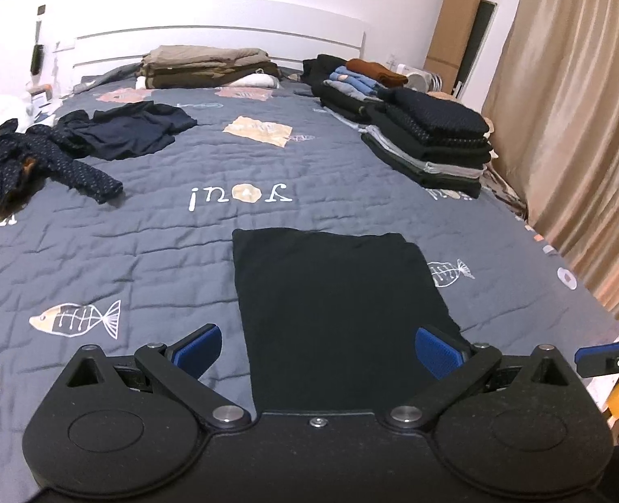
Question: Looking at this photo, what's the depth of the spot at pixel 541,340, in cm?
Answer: Around 40.2 cm

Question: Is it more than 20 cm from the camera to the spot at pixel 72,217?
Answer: Yes

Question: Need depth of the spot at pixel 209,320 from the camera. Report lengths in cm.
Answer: Around 34.3 cm

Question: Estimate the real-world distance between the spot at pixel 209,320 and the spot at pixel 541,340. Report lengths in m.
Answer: Around 0.535 m

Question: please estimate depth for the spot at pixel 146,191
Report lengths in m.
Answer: Around 0.516 m

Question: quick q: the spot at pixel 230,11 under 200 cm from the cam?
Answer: Yes

